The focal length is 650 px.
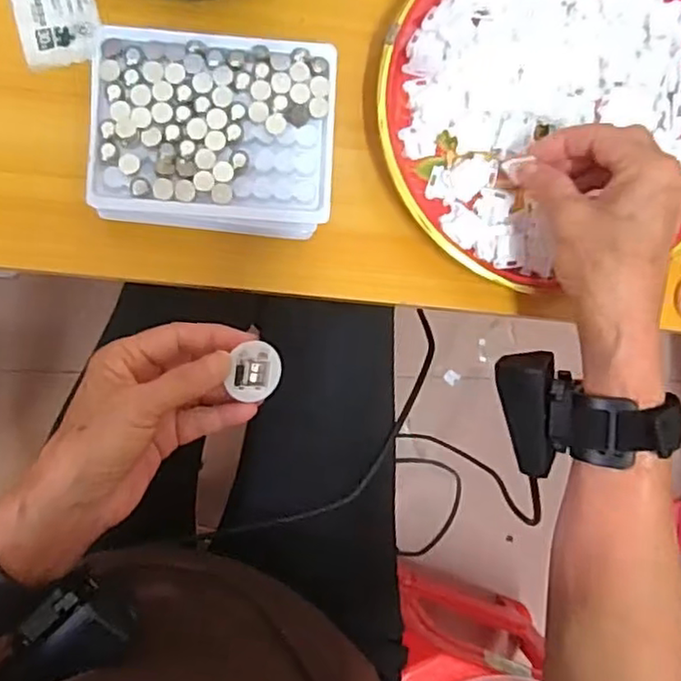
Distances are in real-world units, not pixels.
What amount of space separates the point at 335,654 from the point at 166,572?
0.406 ft

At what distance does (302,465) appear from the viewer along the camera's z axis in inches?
17.68

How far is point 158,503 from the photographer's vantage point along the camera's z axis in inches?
22.07

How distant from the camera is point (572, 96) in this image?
1.420ft

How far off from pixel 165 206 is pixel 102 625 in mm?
214

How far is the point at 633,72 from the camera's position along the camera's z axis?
44.0 centimetres

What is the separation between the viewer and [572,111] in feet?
1.42

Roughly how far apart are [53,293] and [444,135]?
1.995 ft

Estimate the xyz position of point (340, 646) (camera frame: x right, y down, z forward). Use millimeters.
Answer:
(-3, 208, 429)

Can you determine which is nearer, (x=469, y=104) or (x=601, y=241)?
(x=601, y=241)

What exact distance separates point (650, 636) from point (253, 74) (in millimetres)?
350

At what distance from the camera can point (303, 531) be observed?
46.0 centimetres

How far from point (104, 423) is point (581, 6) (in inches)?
15.05

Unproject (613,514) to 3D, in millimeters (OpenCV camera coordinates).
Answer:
(135, 90, 347)

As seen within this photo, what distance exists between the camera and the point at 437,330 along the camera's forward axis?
942mm

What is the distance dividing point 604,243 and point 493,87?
0.13m

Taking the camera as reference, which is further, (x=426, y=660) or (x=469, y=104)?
(x=426, y=660)

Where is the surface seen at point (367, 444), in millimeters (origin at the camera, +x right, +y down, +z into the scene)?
(15, 73, 450)

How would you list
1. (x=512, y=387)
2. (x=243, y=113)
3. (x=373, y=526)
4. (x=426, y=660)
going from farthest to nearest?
(x=426, y=660)
(x=373, y=526)
(x=512, y=387)
(x=243, y=113)

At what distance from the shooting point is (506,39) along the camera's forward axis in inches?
16.67

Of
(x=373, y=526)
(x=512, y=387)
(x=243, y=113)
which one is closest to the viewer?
(x=243, y=113)

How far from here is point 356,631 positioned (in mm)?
472

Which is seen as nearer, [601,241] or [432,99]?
[601,241]
